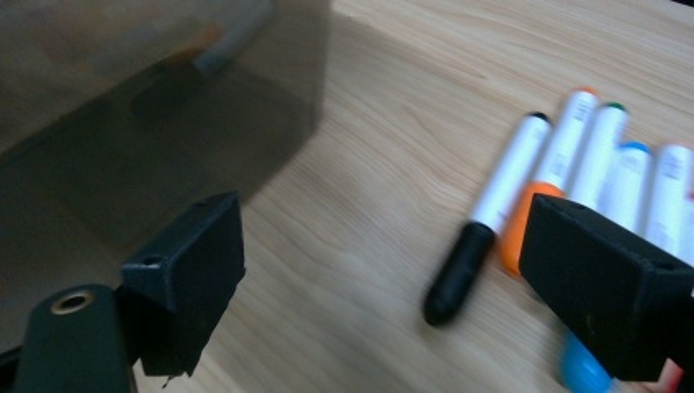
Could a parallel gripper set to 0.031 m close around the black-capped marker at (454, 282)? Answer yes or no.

yes

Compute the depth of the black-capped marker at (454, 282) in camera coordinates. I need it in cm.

13.8 cm

